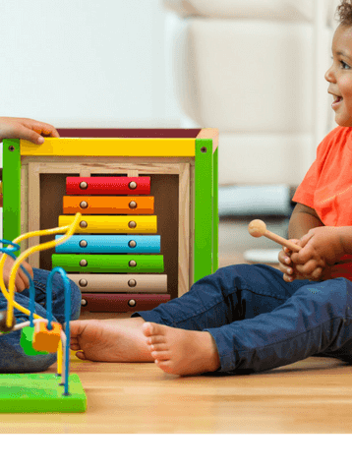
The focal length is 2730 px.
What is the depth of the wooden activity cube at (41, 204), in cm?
357.7
